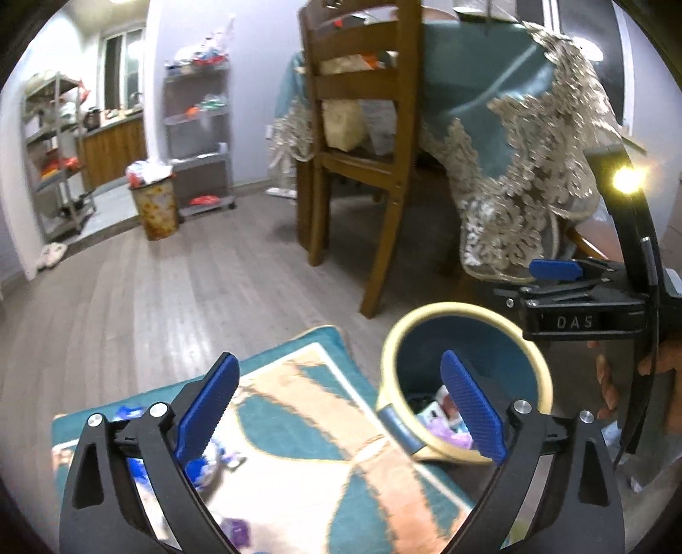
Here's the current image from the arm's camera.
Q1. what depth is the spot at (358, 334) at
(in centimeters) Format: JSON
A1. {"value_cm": 68.7}

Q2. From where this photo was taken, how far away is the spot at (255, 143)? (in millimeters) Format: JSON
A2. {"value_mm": 1369}

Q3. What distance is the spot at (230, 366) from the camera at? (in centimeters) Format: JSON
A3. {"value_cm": 10.0}

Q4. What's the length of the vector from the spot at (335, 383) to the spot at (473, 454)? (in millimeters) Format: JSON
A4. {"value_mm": 189}

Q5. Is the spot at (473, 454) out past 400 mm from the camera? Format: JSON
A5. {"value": false}

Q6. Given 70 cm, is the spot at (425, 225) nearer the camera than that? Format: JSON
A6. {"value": false}

